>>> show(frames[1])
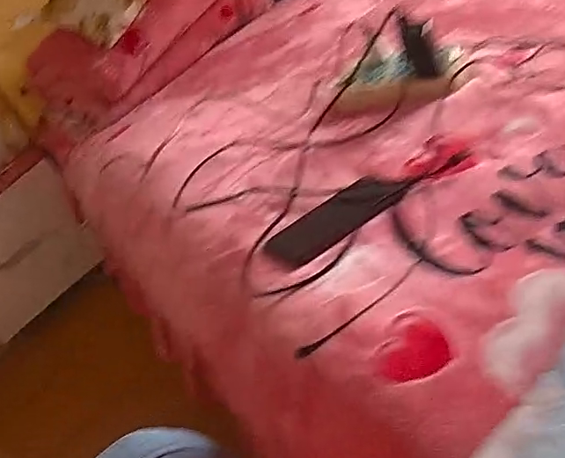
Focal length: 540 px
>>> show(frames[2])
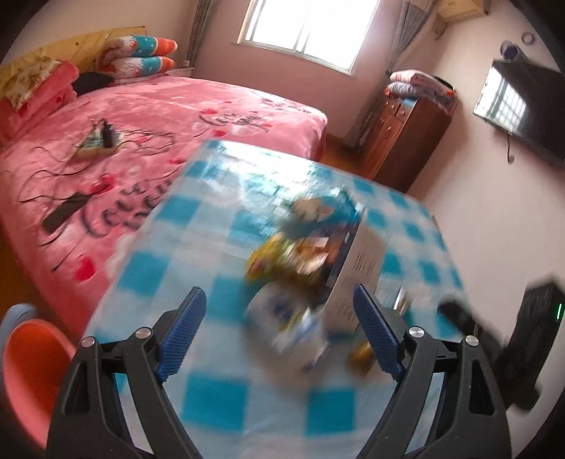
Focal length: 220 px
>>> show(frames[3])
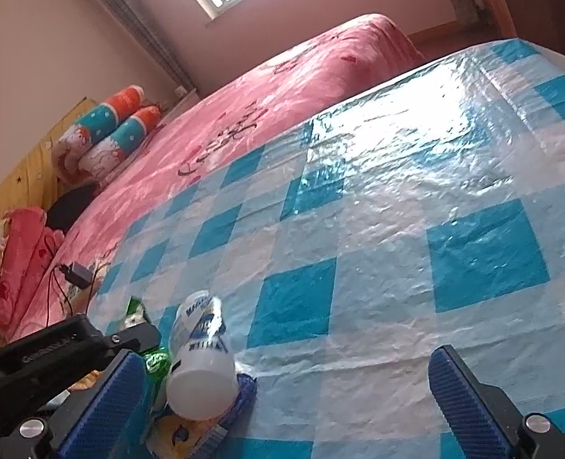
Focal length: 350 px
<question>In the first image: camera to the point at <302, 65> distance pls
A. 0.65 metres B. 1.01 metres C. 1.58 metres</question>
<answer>B</answer>
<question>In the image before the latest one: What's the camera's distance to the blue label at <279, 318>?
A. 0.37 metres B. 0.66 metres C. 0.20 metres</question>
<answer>C</answer>
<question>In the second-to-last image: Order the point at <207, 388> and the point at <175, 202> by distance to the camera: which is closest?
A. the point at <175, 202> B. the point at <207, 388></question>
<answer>B</answer>
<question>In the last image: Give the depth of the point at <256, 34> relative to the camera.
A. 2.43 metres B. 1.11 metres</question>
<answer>A</answer>
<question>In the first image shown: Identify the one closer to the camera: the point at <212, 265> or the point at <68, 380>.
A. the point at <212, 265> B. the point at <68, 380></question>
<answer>A</answer>
